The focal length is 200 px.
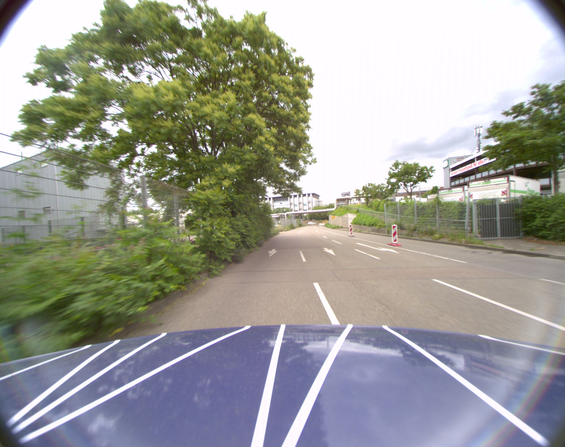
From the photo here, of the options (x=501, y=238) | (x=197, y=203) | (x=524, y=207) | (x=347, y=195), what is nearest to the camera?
(x=197, y=203)

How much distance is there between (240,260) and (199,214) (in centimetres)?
289

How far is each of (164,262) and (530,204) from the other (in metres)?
16.5

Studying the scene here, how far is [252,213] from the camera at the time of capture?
10.5m

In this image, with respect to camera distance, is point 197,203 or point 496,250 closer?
point 197,203

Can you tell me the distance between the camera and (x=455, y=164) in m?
64.6

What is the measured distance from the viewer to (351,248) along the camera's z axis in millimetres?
11143

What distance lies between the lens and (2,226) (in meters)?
2.11

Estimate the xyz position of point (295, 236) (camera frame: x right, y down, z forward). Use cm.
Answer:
(129, 115, 2222)

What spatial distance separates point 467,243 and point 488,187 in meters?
10.3

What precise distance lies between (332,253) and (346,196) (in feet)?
212

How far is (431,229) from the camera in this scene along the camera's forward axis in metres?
14.2

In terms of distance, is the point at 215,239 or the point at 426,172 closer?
the point at 215,239

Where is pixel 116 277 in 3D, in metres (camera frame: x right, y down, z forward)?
(-2.62, 0.82, 3.11)

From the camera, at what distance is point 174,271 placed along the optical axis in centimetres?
461

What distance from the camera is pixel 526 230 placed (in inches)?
414

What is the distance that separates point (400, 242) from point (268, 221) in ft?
35.0

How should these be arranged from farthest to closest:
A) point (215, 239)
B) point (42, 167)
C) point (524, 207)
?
point (524, 207) > point (215, 239) > point (42, 167)

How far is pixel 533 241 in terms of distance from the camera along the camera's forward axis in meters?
9.76

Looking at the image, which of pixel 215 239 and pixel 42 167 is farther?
pixel 215 239

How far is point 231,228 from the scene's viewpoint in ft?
24.8

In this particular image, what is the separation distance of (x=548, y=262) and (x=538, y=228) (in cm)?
508

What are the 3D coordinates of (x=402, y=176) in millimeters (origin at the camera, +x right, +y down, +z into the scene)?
(14667, -6098, 24546)
